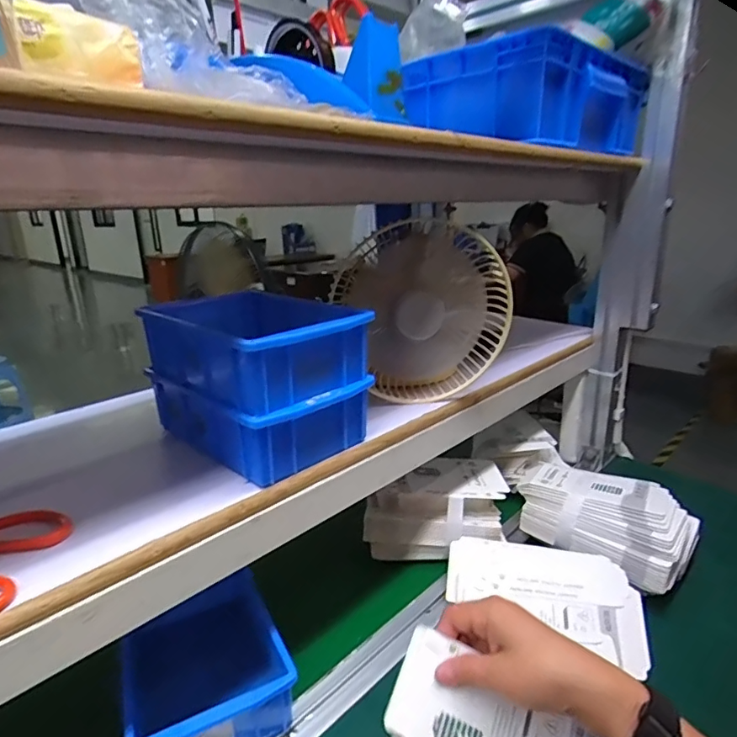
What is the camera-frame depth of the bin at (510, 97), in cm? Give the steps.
Edge pixels: (402, 66), (644, 100)
Actual size across the line of sight ≈ 32.4 cm
Apparent size = √((644 − 402)² + (100 − 66)²) = 244 px
Focal length ≈ 500 px
Distance from the camera = focal length × actual size ÷ apparent size = 500 × 32.4 ÷ 244 = 66.4 cm
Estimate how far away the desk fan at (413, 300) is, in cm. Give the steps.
Edge pixels: (422, 218), (422, 403)
Actual size across the line of sight ≈ 21.0 cm
Apparent size = 403 − 218 = 185 px
Distance from the camera = focal length × actual size ÷ apparent size = 500 × 21.0 ÷ 185 = 56.8 cm
